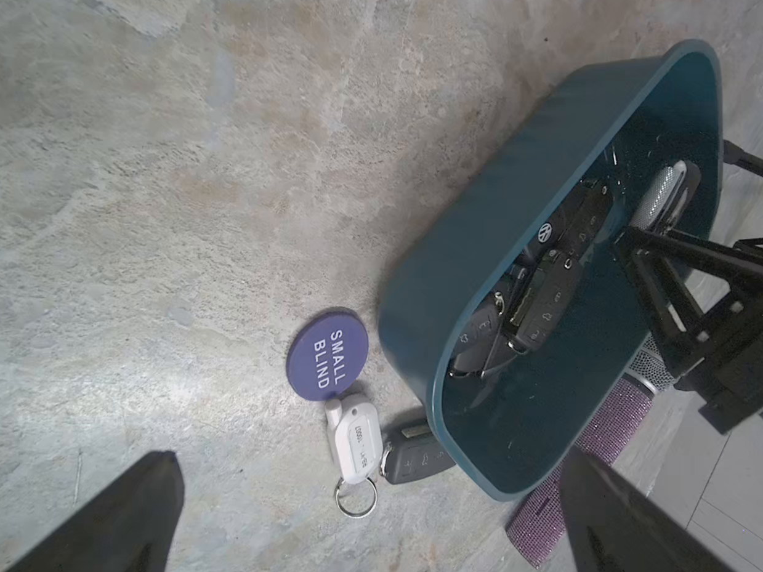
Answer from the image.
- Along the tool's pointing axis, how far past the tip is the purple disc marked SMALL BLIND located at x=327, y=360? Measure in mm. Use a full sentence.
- In the pointing direction, the distance still to close between the jaws and the purple disc marked SMALL BLIND located at x=327, y=360 is 101 millimetres.
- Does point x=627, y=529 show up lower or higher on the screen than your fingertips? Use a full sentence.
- In the frame, point x=627, y=529 appears lower than the fingertips.
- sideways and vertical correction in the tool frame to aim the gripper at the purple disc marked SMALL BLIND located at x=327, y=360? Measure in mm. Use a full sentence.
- Aligning the claw with the purple disc marked SMALL BLIND located at x=327, y=360 in gripper coordinates takes 24 millimetres left and 65 millimetres down.
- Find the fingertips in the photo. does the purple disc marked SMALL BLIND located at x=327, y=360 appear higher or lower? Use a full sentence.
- The purple disc marked SMALL BLIND located at x=327, y=360 is higher in the photo.
